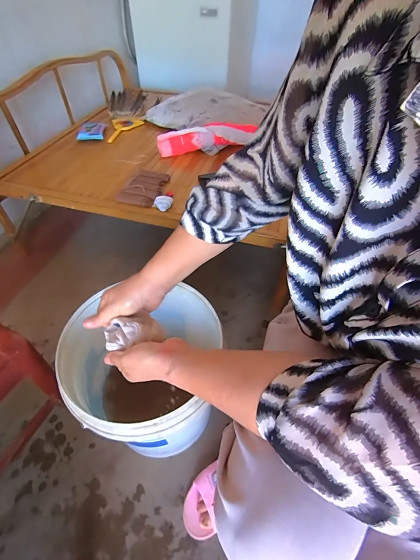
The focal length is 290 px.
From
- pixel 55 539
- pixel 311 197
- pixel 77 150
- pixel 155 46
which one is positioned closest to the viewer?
pixel 311 197

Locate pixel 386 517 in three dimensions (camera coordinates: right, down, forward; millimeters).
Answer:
(122, 164, 197)

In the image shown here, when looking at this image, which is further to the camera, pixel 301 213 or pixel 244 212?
pixel 244 212

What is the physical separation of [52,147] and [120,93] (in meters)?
0.557

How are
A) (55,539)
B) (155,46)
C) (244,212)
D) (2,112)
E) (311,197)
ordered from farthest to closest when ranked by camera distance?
(155,46), (2,112), (55,539), (244,212), (311,197)

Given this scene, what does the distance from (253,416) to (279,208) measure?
0.232 meters

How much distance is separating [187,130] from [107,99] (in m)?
0.636

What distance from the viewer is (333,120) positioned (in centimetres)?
20.1

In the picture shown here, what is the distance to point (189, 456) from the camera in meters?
0.675

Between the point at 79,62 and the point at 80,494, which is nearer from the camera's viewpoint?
the point at 80,494

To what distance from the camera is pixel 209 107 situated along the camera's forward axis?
108.9cm

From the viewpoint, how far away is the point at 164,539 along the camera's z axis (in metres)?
0.580

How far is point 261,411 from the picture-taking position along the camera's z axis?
0.813ft

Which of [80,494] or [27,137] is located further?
[27,137]

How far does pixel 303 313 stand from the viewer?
311 mm

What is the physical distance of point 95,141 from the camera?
107.2 cm

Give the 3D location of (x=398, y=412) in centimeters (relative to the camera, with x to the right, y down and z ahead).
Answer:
(11.8, 8.3, 17.9)

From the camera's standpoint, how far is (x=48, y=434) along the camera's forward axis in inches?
27.73

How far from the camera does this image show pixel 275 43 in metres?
1.763

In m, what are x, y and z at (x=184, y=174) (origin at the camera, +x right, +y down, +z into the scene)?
(-0.083, -0.343, 0.928)

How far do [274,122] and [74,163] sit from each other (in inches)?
35.51

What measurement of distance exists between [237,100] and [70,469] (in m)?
1.323

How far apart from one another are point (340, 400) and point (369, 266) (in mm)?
107
